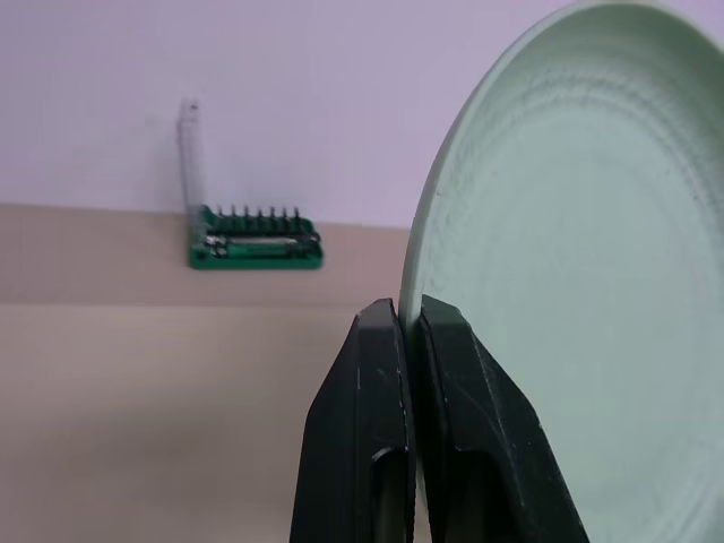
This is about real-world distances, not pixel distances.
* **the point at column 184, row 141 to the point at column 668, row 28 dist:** 49cm
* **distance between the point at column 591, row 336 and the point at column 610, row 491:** 5cm
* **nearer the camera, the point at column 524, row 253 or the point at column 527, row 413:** the point at column 527, row 413
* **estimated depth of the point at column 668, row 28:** 14cm
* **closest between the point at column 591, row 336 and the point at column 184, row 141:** the point at column 591, row 336
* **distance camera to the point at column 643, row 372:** 16cm
